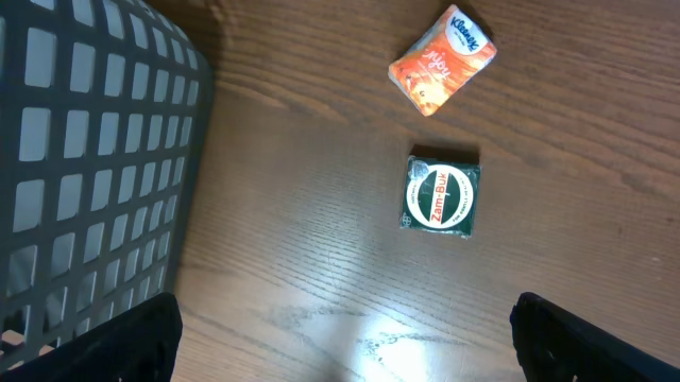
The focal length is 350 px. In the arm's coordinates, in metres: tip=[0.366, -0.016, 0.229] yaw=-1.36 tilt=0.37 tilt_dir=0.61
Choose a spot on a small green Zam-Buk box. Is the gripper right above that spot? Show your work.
Small green Zam-Buk box: pixel (442, 181)
Where the gripper would land: (379, 196)
Offset right in the image ≈ 0.054 m
Offset up in the image ≈ 0.018 m
Image right, in the arm's axes = (cos(yaw), sin(yaw)) = (cos(-1.36), sin(-1.36)) = (0.209, -0.978)
Image up, in the arm's axes = (-sin(yaw), cos(yaw)) = (0.978, 0.209)
Move = offset right × image right + offset up × image up = 0.054 × (0.209, -0.978) + 0.018 × (0.978, 0.209) = (0.029, -0.049) m
New position = tip + move = (0.366, -0.016) + (0.029, -0.049) = (0.395, -0.065) m
Length of the move = √(0.029² + (-0.049)²) = 0.057 m
Lined up (within 0.02 m)? 0.057 ≥ 0.02, so no
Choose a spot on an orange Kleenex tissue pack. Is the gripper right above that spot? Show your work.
Orange Kleenex tissue pack: pixel (452, 53)
Where the gripper would land: (379, 196)
Offset right in the image ≈ 0.057 m
Offset up in the image ≈ 0.121 m
Image right, in the arm's axes = (cos(yaw), sin(yaw)) = (cos(-1.36), sin(-1.36)) = (0.209, -0.978)
Image up, in the arm's axes = (-sin(yaw), cos(yaw)) = (0.978, 0.209)
Move = offset right × image right + offset up × image up = 0.057 × (0.209, -0.978) + 0.121 × (0.978, 0.209) = (0.130, -0.030) m
New position = tip + move = (0.366, -0.016) + (0.130, -0.030) = (0.496, -0.046) m
Length of the move = √(0.130² + (-0.030)²) = 0.133 m
Lined up (within 0.02 m)? 0.133 ≥ 0.02, so no
